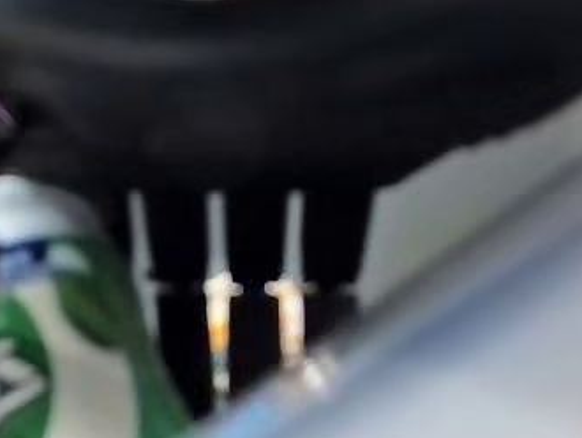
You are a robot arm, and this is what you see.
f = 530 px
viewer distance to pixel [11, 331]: 7.4cm
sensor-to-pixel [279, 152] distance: 6.9cm
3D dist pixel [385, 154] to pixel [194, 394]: 5.2cm
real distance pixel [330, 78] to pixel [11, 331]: 5.6cm
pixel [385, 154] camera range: 7.1cm
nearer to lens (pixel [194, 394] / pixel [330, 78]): pixel [330, 78]
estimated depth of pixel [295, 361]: 9.0cm
